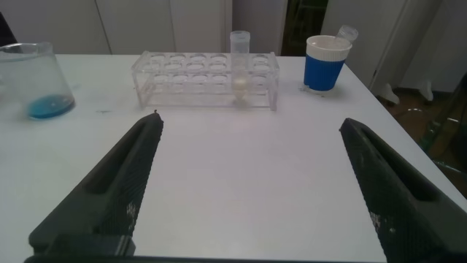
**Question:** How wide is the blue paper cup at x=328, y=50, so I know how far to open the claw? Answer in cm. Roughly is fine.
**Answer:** About 6 cm

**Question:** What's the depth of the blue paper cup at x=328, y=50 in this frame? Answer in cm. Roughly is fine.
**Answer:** About 39 cm

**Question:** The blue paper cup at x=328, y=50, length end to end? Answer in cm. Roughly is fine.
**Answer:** About 10 cm

